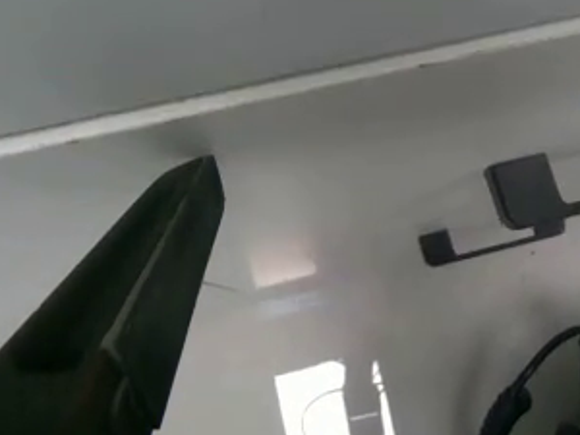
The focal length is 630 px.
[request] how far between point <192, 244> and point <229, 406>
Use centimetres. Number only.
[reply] 54.4
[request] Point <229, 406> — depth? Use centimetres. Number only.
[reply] 62.9
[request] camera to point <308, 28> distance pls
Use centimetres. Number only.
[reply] 9.9
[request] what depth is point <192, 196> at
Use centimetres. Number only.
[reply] 11.6
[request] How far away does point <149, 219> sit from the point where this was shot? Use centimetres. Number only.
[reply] 11.2
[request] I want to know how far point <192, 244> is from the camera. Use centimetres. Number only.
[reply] 11.5
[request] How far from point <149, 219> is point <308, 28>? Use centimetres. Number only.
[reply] 4.1
